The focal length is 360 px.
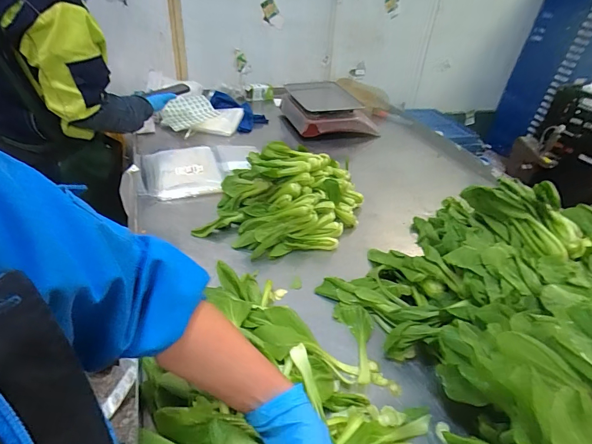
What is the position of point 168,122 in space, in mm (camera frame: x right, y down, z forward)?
(-479, -371, 1337)

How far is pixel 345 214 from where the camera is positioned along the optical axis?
891 mm

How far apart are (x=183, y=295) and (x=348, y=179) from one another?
0.710 meters

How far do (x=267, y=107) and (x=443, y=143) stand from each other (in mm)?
769

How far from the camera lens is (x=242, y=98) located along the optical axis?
1628mm

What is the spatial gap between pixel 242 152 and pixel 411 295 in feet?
2.381

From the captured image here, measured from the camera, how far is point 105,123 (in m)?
0.979

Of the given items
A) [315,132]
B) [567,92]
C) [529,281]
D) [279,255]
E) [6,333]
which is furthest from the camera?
[567,92]

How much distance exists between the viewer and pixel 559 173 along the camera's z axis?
1784 mm

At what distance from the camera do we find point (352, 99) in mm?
1590

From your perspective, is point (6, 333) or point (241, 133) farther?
point (241, 133)

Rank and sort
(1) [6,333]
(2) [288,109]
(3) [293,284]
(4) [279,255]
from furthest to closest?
(2) [288,109]
(4) [279,255]
(3) [293,284]
(1) [6,333]

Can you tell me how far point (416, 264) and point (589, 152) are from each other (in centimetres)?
157.4

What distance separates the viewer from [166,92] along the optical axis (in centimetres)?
121.0

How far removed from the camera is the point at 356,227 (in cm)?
90.9

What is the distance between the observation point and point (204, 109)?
141.7 cm

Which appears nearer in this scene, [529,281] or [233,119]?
[529,281]

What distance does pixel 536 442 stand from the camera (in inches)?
14.70

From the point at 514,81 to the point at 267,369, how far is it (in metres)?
2.596

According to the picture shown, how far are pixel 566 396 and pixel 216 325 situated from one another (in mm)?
369

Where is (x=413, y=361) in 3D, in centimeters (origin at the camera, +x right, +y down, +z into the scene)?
(20.0, 23.8, 60.8)

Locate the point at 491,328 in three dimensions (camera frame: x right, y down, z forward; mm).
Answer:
(277, 151, 506)

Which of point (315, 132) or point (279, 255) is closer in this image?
point (279, 255)
